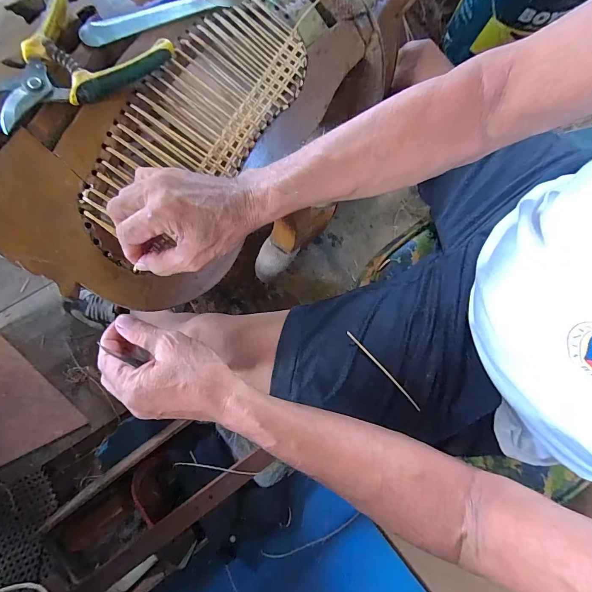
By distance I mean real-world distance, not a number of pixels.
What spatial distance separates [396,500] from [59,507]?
0.731 metres

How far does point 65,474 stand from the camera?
731 millimetres

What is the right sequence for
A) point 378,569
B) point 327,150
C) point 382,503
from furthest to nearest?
point 378,569, point 327,150, point 382,503

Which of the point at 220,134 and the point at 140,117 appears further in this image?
the point at 220,134

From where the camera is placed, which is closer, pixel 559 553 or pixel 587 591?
pixel 587 591

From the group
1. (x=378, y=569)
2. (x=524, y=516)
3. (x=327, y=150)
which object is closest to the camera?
(x=524, y=516)

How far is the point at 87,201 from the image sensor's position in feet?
1.022

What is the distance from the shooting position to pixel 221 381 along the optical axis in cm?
27.4

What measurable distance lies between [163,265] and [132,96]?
18.9 cm

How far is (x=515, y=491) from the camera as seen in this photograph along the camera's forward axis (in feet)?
0.923

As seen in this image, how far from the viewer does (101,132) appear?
0.326 m

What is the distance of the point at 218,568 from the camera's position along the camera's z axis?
2.005ft

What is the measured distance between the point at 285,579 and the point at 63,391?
0.640m

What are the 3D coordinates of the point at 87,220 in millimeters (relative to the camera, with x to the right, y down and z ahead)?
(-206, -74, 310)

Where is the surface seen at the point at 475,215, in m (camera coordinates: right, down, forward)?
(0.241, -0.109, 0.487)

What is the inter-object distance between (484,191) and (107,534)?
3.060 feet

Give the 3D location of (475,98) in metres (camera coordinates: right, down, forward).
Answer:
(0.146, -0.162, 0.297)

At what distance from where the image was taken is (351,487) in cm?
27.7

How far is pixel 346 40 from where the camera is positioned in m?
0.479

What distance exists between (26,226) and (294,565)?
667 mm

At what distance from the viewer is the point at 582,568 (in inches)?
7.80

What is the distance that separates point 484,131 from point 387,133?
0.271 ft

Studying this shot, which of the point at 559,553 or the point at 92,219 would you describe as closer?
the point at 559,553
